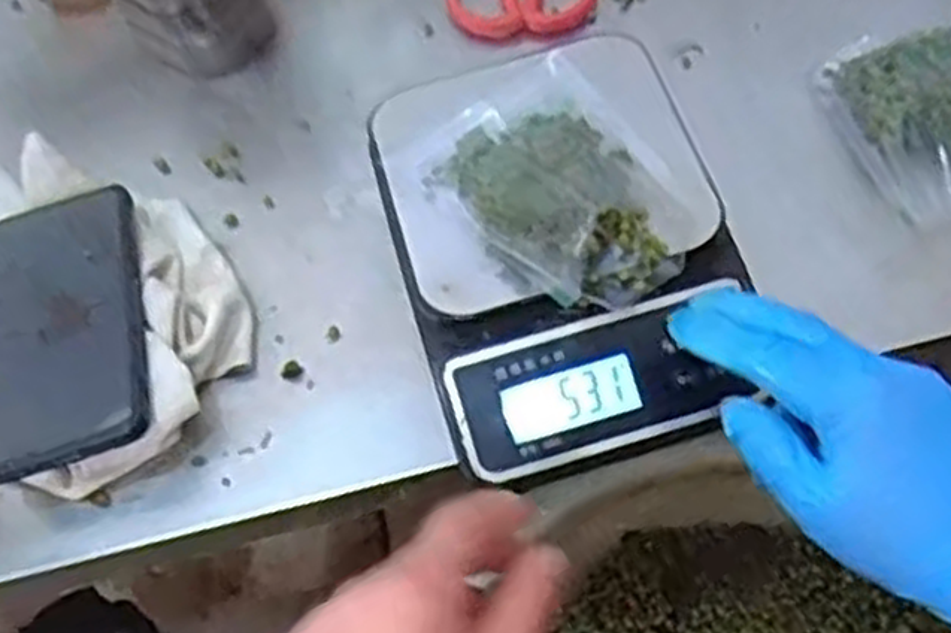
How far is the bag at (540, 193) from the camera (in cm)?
50.4
